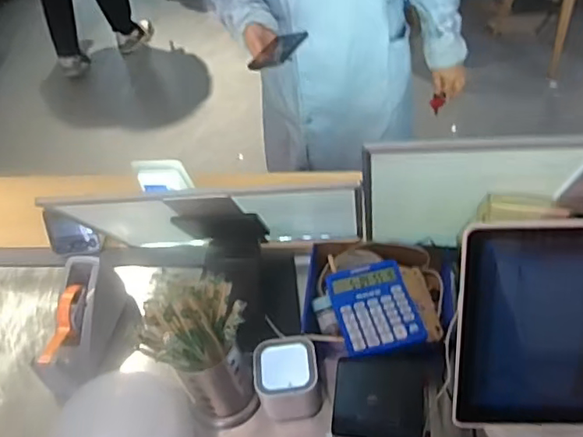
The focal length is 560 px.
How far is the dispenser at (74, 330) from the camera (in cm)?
92.2
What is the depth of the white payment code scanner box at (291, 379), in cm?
83.3
